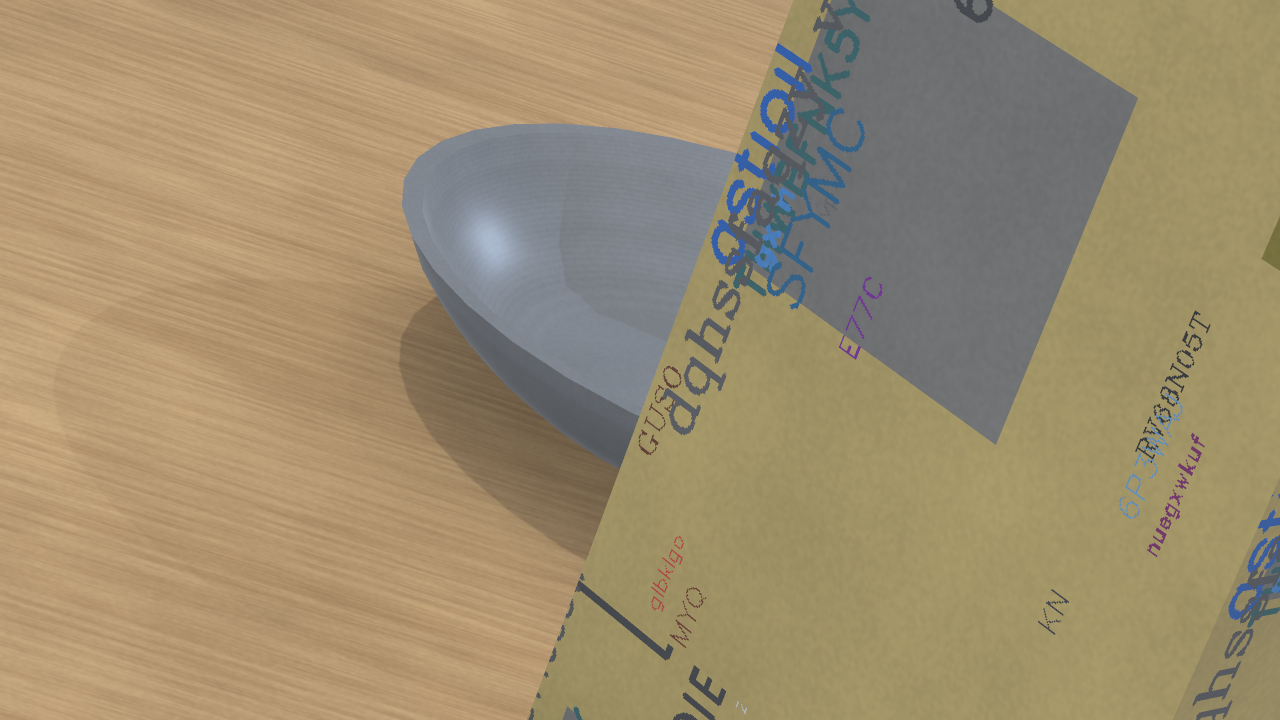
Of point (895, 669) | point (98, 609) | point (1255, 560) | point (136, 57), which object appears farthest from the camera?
point (136, 57)

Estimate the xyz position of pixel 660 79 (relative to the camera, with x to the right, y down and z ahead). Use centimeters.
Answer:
(0.4, -4.9, 71.2)

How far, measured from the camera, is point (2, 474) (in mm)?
502

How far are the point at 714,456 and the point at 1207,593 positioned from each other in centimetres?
6.2

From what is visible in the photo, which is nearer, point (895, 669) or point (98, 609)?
point (895, 669)

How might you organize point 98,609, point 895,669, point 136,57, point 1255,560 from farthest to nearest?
point 136,57
point 98,609
point 895,669
point 1255,560

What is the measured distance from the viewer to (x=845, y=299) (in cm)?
40.3

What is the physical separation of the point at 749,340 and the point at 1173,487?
54 mm

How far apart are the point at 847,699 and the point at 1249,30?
0.268 feet

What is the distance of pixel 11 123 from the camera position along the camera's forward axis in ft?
1.970

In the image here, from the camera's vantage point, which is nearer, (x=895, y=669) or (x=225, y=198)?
(x=895, y=669)

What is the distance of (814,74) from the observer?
0.403 meters

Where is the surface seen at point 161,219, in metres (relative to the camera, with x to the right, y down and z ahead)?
(-0.069, -0.020, 0.587)

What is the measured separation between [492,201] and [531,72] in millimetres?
102

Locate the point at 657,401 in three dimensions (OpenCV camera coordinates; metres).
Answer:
(0.002, 0.004, 0.421)

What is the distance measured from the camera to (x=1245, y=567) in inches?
14.67

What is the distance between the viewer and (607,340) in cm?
59.1

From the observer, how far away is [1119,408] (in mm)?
380

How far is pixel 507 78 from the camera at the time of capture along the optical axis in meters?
0.687

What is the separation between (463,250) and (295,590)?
0.094 metres

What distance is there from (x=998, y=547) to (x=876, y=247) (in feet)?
0.105

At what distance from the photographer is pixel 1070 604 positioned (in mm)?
386
